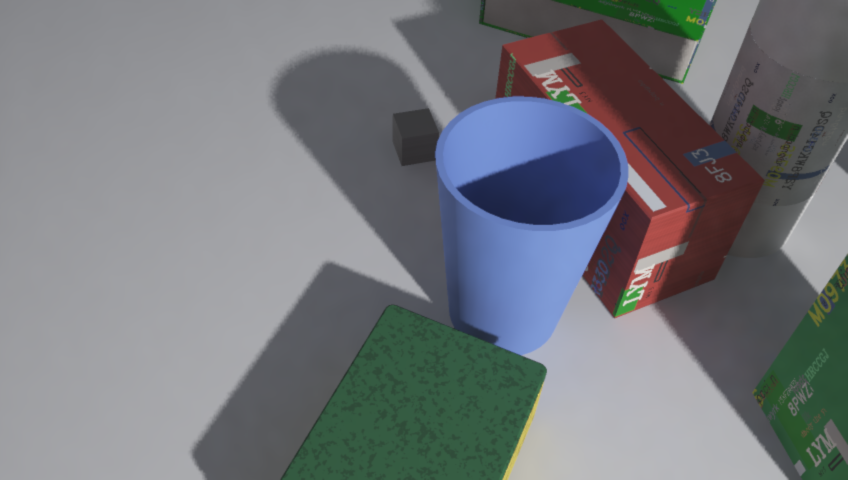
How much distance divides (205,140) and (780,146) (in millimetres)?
305

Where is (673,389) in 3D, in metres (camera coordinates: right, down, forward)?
(0.114, 0.068, 0.367)

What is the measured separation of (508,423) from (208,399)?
5.35 inches

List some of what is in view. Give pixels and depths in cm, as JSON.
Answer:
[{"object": "box", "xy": [665, 156], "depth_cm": 36.1}]

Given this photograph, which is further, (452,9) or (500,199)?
(452,9)

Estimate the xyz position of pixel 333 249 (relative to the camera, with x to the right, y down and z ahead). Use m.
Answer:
(-0.047, 0.005, 0.414)

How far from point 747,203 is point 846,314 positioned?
0.264 feet

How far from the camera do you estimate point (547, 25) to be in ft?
1.73

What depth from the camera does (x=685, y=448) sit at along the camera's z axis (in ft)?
1.14

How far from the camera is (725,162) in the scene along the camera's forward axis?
14.16 inches

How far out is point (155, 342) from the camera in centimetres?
37.4

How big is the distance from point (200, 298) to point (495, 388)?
15.8 centimetres

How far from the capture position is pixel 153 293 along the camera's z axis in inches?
15.42

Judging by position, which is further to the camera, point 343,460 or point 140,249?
point 140,249

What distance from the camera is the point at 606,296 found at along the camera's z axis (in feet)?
1.28

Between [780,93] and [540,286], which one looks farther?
[780,93]

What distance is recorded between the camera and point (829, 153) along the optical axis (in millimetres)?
367

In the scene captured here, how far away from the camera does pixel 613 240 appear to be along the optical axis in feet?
1.21
